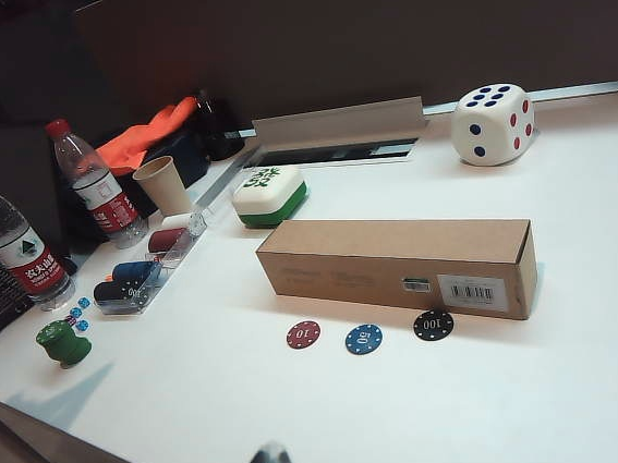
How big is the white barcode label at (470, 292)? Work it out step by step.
Real span ≈ 5.9 cm
Endpoints: (440, 290), (506, 295)
Apparent span = sqrt((506 - 440)^2 + (295 - 290)^2) = 66 px
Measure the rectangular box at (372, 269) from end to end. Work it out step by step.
Real span ≈ 29.5 cm
Endpoints: (264, 269), (535, 269)
Apparent span = 535 - 264 = 271 px
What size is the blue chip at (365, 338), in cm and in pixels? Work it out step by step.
Real span ≈ 3.7 cm
Endpoints: (347, 348), (380, 331)
Apparent span = sqrt((380 - 347)^2 + (348 - 331)^2) = 37 px
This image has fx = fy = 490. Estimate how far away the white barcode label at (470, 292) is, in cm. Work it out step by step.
Depth = focal length * real span / apparent span = 490 * 5.9 / 66 = 43.8 cm
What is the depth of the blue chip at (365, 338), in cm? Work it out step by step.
Depth = focal length * real span / apparent span = 490 * 3.7 / 37 = 49.0 cm
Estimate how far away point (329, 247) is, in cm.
53.0
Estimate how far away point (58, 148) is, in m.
0.786
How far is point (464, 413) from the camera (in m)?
0.398
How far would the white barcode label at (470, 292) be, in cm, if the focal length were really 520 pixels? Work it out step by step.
Depth = focal length * real span / apparent span = 520 * 5.9 / 66 = 46.5 cm
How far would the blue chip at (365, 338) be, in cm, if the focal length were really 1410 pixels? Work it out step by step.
Depth = focal length * real span / apparent span = 1410 * 3.7 / 37 = 141.0 cm
